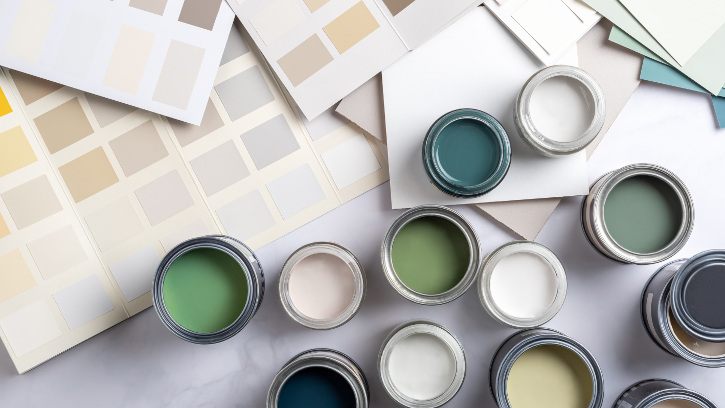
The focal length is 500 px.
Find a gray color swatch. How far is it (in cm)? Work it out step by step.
Pixel: (270, 141)
Edges: (249, 153), (291, 130)
Apparent size = sqrt((291 - 249)^2 + (153 - 130)^2) = 48 px
Physical size ≈ 3.6 cm
Depth = focal length * physical size / apparent size = 500 * 3.6 / 48 = 37.5 cm
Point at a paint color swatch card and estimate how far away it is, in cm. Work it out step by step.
Pixel: (474, 88)
Edges: (414, 50), (541, 197)
Apparent size = sqrt((541 - 414)^2 + (197 - 50)^2) = 194 px
Physical size ≈ 14.1 cm
Depth = focal length * physical size / apparent size = 500 * 14.1 / 194 = 36.3 cm
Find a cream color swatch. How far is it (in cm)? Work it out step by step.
Pixel: (129, 59)
Edges: (118, 89), (139, 29)
Apparent size = sqrt((139 - 118)^2 + (89 - 29)^2) = 64 px
Physical size ≈ 4.6 cm
Depth = focal length * physical size / apparent size = 500 * 4.6 / 64 = 35.9 cm
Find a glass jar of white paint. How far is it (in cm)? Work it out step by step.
Pixel: (560, 111)
Edges: (526, 142), (593, 78)
Apparent size = sqrt((593 - 526)^2 + (142 - 78)^2) = 93 px
Physical size ≈ 6.6 cm
Depth = focal length * physical size / apparent size = 500 * 6.6 / 93 = 35.5 cm
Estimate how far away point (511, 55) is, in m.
0.363
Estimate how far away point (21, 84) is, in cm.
37.3
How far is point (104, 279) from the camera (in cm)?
37.1
